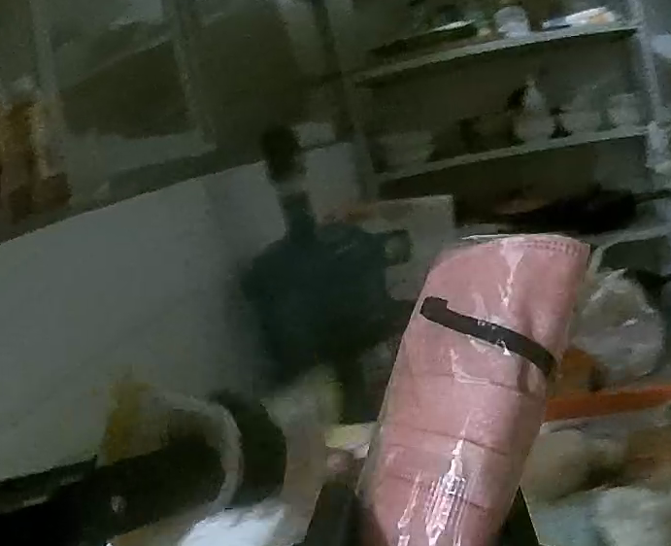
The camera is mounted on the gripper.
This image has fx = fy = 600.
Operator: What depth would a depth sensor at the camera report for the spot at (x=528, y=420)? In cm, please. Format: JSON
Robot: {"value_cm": 10}
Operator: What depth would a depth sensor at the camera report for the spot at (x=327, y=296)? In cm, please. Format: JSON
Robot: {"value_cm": 109}
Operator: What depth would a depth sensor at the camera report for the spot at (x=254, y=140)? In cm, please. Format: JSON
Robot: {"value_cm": 153}
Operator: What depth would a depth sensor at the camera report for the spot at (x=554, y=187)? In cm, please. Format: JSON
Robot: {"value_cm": 208}
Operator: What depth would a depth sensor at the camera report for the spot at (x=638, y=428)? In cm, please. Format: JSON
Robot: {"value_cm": 37}
